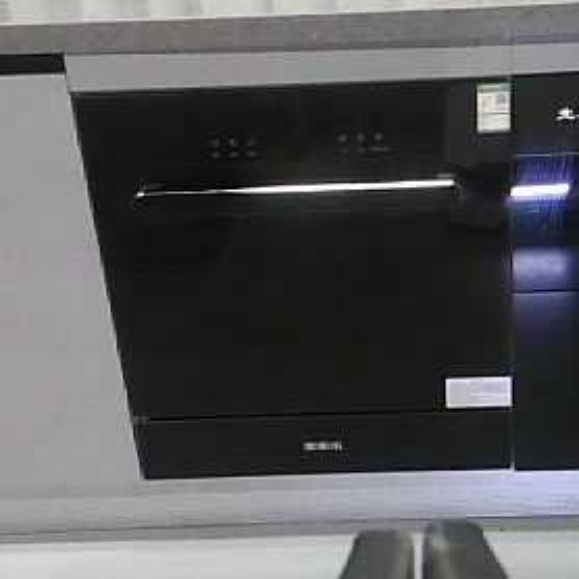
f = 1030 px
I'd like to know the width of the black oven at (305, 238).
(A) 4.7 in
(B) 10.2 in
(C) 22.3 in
C
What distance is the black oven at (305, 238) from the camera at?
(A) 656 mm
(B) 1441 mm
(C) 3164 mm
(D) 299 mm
B
